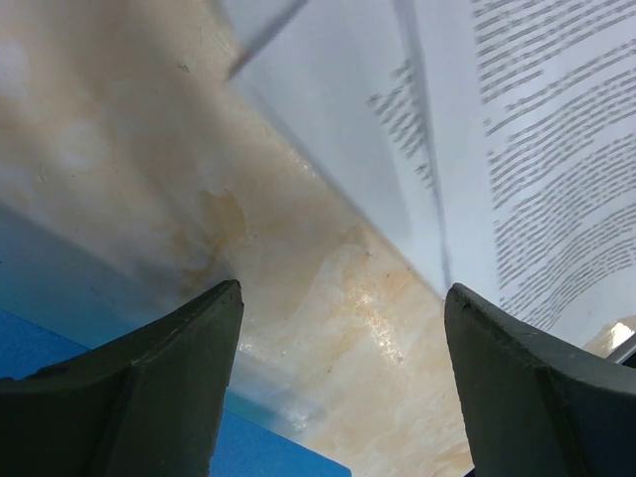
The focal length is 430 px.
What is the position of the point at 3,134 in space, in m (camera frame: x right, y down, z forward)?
(-0.076, -0.025, 0.107)

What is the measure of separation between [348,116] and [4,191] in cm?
10.0

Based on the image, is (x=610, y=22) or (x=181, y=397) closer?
(x=181, y=397)

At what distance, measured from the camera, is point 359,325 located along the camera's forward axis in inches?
7.48

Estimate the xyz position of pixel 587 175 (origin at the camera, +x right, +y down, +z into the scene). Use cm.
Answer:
(14.1, -3.3, 21.6)

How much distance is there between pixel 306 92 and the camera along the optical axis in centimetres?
13.4

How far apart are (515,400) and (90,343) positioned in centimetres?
12.5

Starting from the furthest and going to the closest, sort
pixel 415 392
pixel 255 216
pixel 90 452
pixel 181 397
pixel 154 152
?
pixel 415 392, pixel 255 216, pixel 154 152, pixel 181 397, pixel 90 452

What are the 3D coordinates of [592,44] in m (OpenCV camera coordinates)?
(0.119, -0.084, 0.178)

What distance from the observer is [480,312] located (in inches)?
4.39

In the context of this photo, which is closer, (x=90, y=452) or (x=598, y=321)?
(x=90, y=452)

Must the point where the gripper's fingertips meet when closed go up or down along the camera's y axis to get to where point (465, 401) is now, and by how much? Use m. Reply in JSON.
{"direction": "down", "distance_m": 0.028}

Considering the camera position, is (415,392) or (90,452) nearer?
(90,452)

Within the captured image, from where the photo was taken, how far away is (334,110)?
0.141 m

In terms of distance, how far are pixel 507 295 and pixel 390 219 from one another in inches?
4.10

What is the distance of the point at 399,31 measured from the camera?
13.8 cm

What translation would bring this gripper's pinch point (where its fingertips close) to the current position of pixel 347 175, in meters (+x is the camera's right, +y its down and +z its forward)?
(0.003, -0.042, 0.005)

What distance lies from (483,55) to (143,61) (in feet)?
0.386

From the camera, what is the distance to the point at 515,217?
20.5cm

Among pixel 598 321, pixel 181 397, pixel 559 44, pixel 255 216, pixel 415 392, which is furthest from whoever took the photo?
pixel 598 321

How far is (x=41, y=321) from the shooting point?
130mm

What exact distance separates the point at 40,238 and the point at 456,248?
0.523 ft

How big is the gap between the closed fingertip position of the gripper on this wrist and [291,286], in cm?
2.3

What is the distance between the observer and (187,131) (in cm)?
12.4

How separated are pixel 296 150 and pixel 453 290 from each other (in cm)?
6.8

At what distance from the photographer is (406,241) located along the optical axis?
7.10 inches

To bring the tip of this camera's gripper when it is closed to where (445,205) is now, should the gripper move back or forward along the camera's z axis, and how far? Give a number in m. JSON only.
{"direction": "forward", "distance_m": 0.032}
